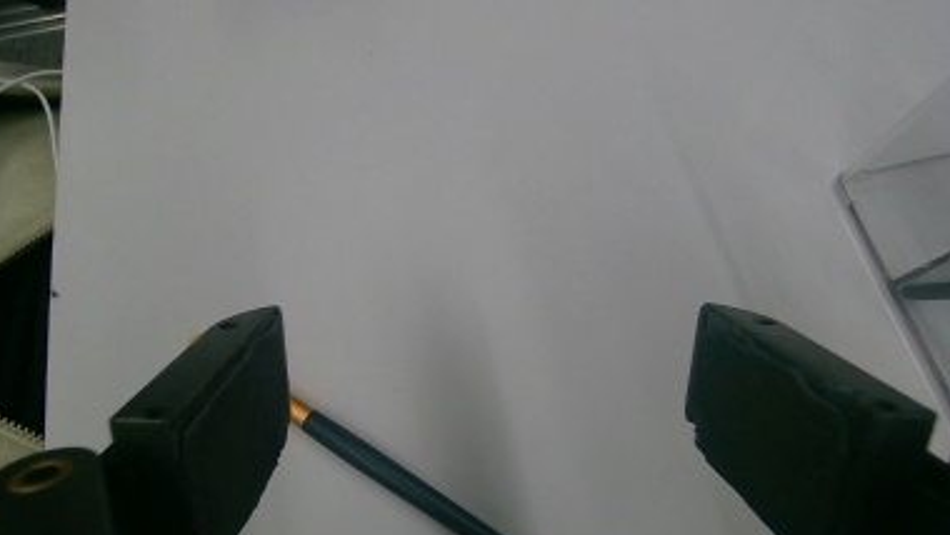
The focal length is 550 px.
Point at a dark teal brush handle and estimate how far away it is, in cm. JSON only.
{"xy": [433, 498], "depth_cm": 15.6}
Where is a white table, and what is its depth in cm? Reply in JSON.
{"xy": [476, 188], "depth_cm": 19.6}
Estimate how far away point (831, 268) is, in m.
0.177
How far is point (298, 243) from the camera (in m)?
0.193
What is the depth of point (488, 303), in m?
0.180
